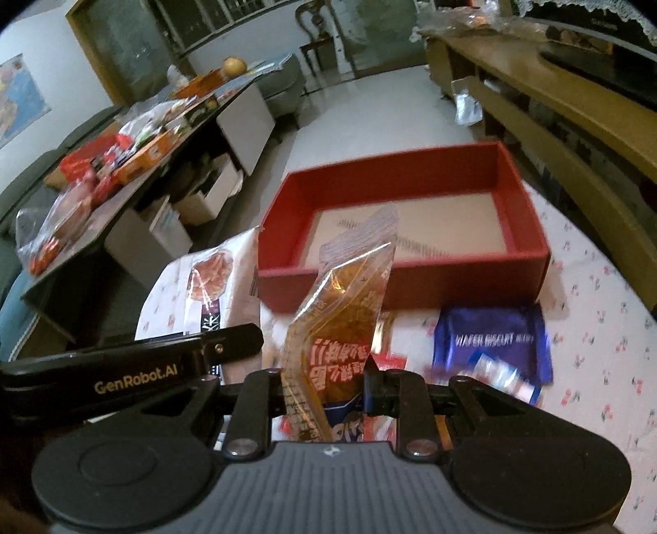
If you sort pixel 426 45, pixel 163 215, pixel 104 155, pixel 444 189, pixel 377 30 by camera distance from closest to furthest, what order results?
pixel 444 189, pixel 163 215, pixel 104 155, pixel 426 45, pixel 377 30

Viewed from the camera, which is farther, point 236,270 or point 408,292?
point 408,292

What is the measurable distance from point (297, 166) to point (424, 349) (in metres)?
1.147

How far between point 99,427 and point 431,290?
0.250 meters

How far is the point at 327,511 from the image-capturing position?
4.0 centimetres

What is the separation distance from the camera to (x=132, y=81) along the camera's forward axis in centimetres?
201.4

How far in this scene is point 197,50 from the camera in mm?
2661

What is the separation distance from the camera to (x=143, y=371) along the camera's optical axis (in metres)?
0.082

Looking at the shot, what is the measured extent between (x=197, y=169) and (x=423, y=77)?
166.2 cm

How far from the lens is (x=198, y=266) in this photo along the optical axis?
0.647 ft

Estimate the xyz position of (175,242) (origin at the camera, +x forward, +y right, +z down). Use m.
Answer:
(0.730, -0.411, -0.117)

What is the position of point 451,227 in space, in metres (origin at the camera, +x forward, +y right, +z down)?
(0.334, 0.139, -0.069)

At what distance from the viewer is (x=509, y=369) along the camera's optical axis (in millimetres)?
201

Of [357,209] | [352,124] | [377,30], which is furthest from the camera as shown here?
[377,30]

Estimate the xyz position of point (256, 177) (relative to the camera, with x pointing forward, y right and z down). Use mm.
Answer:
(1301, -345, -498)

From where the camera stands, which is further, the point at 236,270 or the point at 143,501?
the point at 236,270

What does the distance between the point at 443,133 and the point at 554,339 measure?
42.72 inches

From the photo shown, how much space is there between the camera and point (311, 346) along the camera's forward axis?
93 mm

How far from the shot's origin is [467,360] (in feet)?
0.742

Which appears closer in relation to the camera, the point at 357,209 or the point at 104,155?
the point at 357,209

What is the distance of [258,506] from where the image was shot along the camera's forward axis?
0.040 meters

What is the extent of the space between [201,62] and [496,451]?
4277 mm

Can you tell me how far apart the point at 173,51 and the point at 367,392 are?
10.366ft
